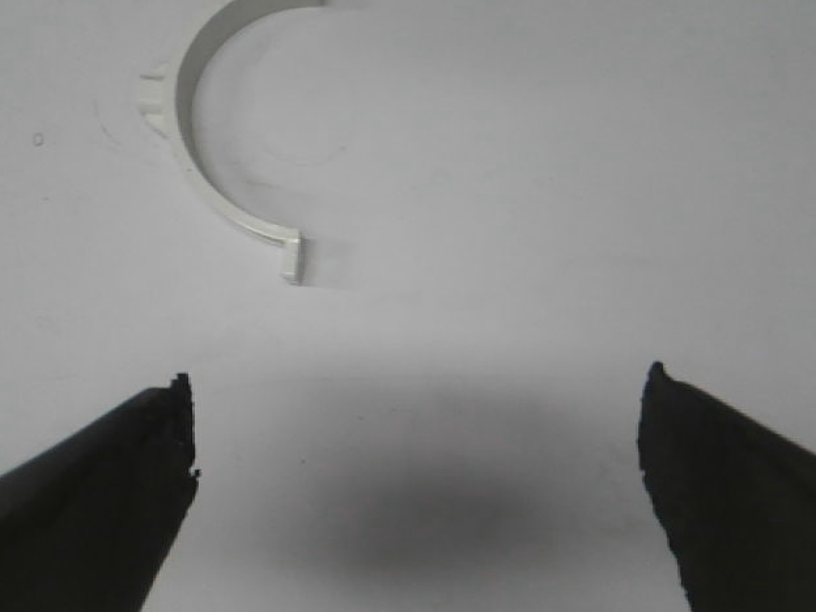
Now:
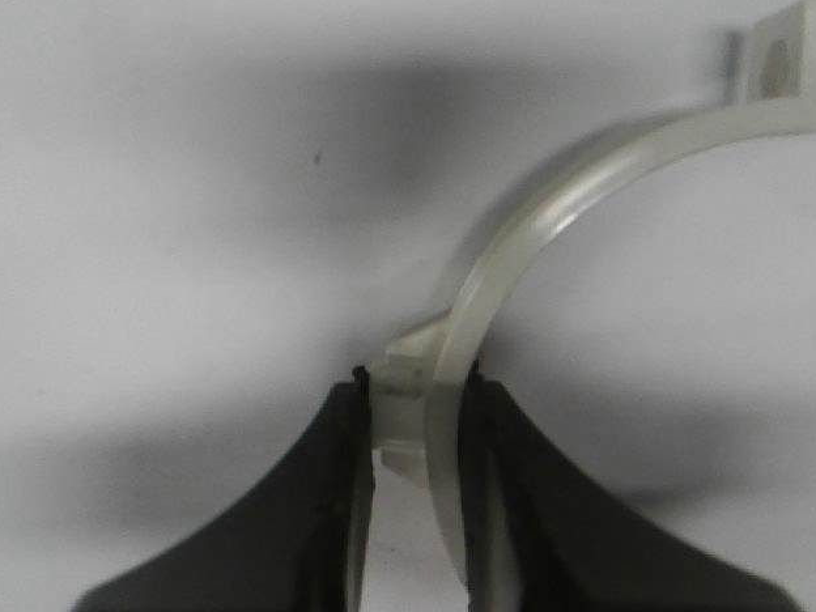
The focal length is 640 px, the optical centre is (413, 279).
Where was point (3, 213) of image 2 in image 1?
[719, 105]
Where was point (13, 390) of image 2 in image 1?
[717, 171]
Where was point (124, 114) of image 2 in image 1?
[764, 75]
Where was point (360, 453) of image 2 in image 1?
on the gripper
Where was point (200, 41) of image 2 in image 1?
[791, 53]
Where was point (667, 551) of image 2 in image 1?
on the gripper
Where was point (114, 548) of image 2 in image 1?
[752, 244]
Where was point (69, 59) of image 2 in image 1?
[746, 55]
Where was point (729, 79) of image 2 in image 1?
out of view
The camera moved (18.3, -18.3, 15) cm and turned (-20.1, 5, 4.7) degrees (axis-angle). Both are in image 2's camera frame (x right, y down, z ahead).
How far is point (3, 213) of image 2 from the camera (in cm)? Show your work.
Same point in image 1: (719, 105)
Lens distortion: small
Without the rotation = (719, 105) rotated by (20.1, -5, -4.7) degrees = (674, -188)
Parallax in x = 674 - 3 = 671 px
Pixels from centre = 674 - 413 = 261 px
Depth = (focal length · move right - pixels from centre · move ahead) / parallax = (640 · 18.3 - 261 · 15) / 671 = (11712 - 3915) / 671 = 7797 / 671 = 11.6 cm
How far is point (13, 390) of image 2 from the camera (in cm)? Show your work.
Same point in image 1: (717, 171)
Lens distortion: small
Without the rotation = (717, 171) rotated by (20.1, -5, -4.7) degrees = (667, -102)
Parallax in x = 667 - 13 = 654 px
Pixels from centre = 667 - 413 = 254 px
Depth = (focal length · move right - pixels from centre · move ahead) / parallax = (640 · 18.3 - 254 · 15) / 654 = (11712 - 3810) / 654 = 7902 / 654 = 12.1 cm
